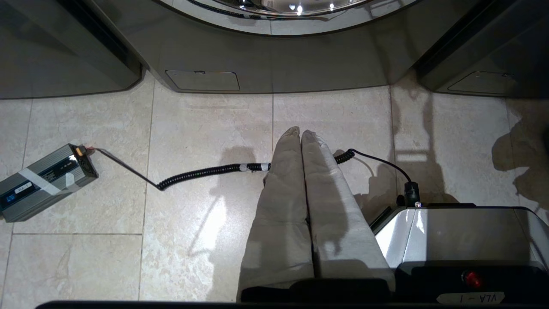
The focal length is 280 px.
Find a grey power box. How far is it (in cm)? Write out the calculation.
Pixel: (33, 189)
Edges: (32, 164), (54, 202)
Apparent span = sqrt((54 - 32)^2 + (202 - 164)^2) = 44 px
Actual span ≈ 10.9 cm
Depth = focal length * actual span / apparent span = 280 * 10.9 / 44 = 69.4 cm
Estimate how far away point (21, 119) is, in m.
0.763
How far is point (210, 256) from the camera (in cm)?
71.1
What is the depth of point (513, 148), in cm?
76.9
